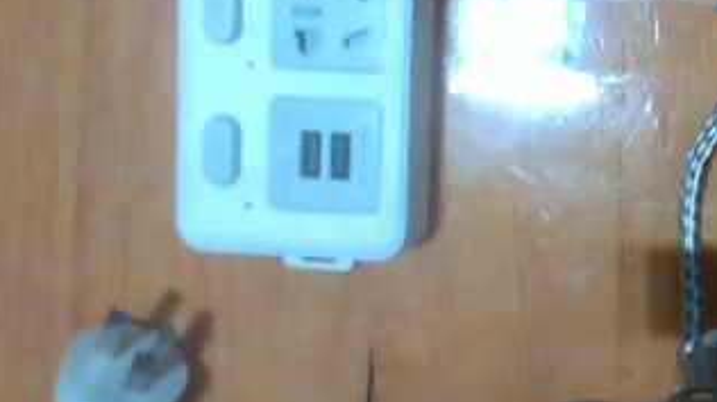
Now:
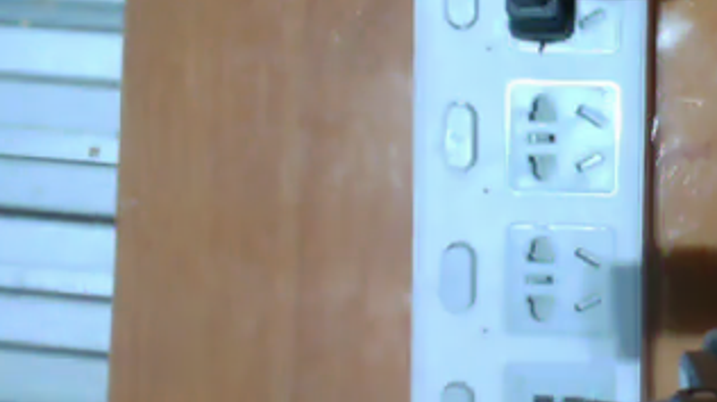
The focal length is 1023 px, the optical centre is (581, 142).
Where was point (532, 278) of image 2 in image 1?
[300, 11]
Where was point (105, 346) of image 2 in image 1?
out of view
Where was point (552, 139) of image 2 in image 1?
out of view
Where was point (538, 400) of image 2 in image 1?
[305, 136]
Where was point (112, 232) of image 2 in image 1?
out of view
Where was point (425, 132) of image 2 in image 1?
out of view
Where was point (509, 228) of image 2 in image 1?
out of view
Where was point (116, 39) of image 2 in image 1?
out of view
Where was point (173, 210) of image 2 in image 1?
out of view
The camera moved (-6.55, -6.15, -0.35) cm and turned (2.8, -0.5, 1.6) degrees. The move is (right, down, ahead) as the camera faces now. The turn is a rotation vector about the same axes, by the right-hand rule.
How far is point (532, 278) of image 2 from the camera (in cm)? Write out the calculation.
Match in image 1: (300, 11)
Lens distortion: small
Without the rotation = (300, 11) rotated by (-2.8, 0.5, -1.6) degrees = (308, 69)
Parallax in x = 308 - 532 = -224 px
Pixels from centre = 308 - 581 = -273 px
Depth = (focal length × move right - pixels from centre × move ahead) / parallax = (1023 × (-6.55) - (-273) × (-0.35)) / (-224) = (-6700.65 - 95.55) / (-224) = -6796.2 / (-224) = 30.3 cm
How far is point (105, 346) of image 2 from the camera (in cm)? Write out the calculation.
Match in image 1: out of view, so can't triangulate
Depth ≈ 35.3 cm
